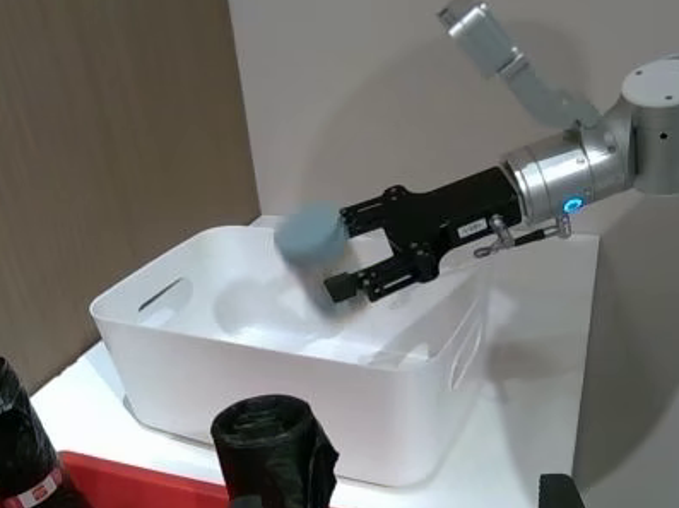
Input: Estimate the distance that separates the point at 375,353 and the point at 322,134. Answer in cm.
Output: 39 cm
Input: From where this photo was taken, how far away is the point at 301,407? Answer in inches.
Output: 13 in
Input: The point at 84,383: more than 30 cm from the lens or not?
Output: yep
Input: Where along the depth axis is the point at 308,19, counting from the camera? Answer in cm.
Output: 89 cm
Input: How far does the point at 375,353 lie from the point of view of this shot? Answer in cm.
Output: 67 cm
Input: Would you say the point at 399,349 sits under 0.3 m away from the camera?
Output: nope
